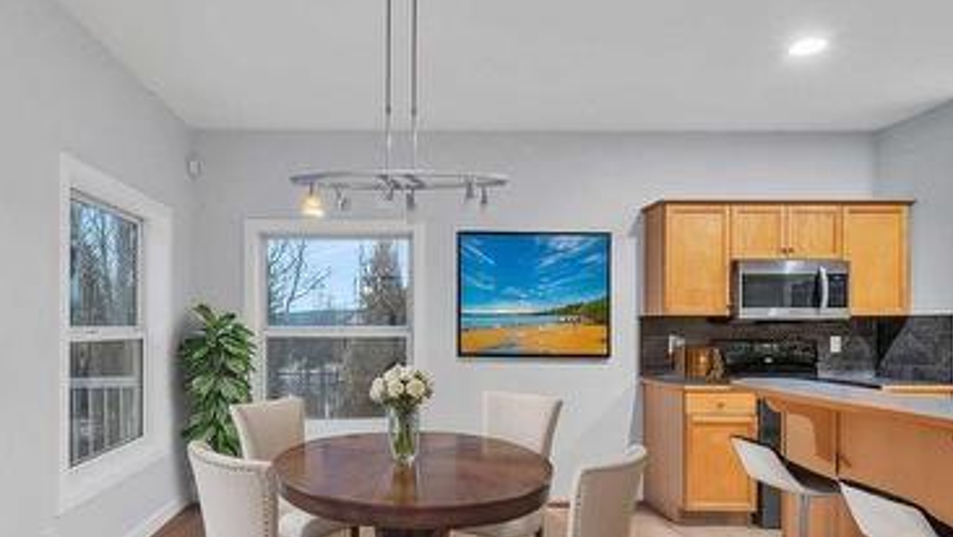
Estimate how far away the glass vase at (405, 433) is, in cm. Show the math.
Opposite edges: (403, 407), (402, 466)
Real size ≈ 22.7 cm
Apparent size = √((403 - 402)² + (466 - 407)²) = 59 px
Focal length ≈ 660 px
Depth = focal length · real size / apparent size = 660 · 22.7 / 59 = 253.9 cm
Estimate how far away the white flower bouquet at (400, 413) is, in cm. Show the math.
Opposite edges: (419, 368), (395, 460)
Real size ≈ 36.8 cm
Apparent size = √((419 - 395)² + (460 - 368)²) = 95 px
Depth = focal length · real size / apparent size = 660 · 36.8 / 95 = 255.7 cm
